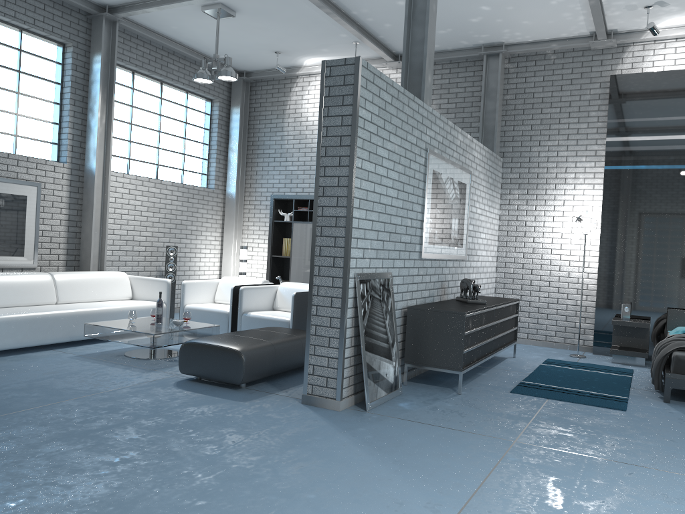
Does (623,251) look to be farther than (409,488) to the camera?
Yes

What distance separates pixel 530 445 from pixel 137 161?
6925 mm

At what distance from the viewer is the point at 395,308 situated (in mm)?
4858

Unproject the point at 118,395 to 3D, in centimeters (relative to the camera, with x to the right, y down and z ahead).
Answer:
(-162, 100, 428)

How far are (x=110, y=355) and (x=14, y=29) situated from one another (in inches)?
161

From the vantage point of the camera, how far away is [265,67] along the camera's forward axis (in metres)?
9.59

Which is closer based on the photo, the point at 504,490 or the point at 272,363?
the point at 504,490

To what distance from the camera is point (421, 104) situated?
208 inches

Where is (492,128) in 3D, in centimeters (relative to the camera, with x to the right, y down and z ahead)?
(203, -174, 800)

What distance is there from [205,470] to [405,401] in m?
1.99

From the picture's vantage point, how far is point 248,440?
11.3 feet

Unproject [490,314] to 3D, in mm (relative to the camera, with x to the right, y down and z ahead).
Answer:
(1424, 552, 5726)

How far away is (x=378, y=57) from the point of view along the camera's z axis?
28.7ft

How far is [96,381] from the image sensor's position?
4.63 metres

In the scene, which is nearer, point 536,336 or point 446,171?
point 446,171

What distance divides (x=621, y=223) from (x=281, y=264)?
4934mm

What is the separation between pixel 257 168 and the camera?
10061mm

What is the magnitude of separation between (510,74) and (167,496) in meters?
7.21

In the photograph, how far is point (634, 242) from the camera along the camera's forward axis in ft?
23.8

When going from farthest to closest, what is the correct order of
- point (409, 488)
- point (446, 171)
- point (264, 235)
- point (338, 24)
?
point (264, 235)
point (338, 24)
point (446, 171)
point (409, 488)

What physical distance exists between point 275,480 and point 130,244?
243 inches

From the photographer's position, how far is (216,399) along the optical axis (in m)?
4.33

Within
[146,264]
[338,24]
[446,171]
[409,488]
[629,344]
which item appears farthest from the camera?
[146,264]
